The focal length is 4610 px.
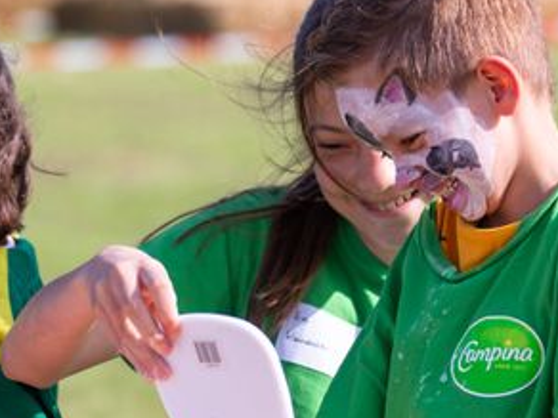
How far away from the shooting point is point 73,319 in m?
6.88

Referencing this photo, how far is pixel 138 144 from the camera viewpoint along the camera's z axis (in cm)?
3219

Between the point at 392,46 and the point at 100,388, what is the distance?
15.2m

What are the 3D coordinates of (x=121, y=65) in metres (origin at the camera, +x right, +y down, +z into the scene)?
(-1.34, -1.22, 39.33)

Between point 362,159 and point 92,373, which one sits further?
point 92,373

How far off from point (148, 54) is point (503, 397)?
35.0 metres

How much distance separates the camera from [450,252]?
7039 mm

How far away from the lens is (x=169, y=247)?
8419mm

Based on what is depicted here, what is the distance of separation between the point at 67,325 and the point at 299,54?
32.5 inches

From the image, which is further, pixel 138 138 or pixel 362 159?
pixel 138 138

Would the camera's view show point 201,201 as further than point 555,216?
Yes

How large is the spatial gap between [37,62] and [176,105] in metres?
4.69

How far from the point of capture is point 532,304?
21.8 ft

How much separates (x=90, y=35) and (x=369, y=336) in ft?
126

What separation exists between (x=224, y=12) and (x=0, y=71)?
3523cm

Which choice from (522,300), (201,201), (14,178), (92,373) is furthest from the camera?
(201,201)

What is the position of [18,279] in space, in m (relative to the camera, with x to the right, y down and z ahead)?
(-0.44, 0.12, 7.73)

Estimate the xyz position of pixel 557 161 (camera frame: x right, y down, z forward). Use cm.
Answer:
(42, -7, 688)

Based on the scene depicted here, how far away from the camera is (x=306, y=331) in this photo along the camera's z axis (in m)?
8.16

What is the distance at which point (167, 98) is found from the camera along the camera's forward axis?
3579 cm

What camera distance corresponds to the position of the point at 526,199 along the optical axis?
6816 millimetres

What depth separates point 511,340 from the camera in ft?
21.7

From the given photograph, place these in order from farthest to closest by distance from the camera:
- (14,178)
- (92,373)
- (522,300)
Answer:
(92,373) → (14,178) → (522,300)
